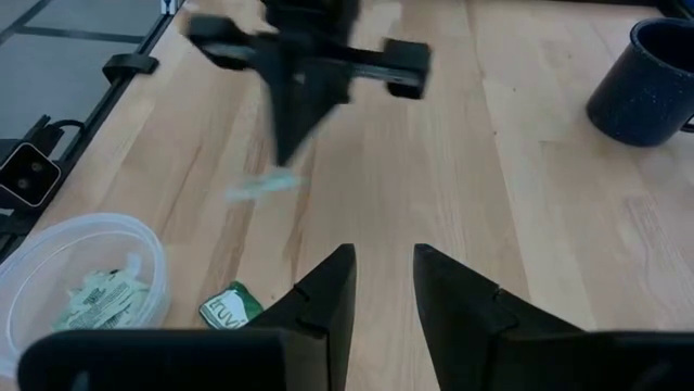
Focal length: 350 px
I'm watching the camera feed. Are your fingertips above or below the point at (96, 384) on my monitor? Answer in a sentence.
The fingertips appear above the point at (96, 384) in the shot.

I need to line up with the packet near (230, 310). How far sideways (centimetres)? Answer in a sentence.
Measured sideways from the fingers, the position of the packet near (230, 310) is 9.8 centimeters left.

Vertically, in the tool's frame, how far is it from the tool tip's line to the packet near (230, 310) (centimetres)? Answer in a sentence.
On the wrist cam picture, the packet near (230, 310) is away from where the fingers aim, vertically, by 11.0 centimeters down.

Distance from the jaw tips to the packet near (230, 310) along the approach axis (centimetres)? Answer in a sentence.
The along-axis distance from the fingertips to the packet near (230, 310) works out to 11.3 centimeters.

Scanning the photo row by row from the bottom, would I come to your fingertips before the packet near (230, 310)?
No.

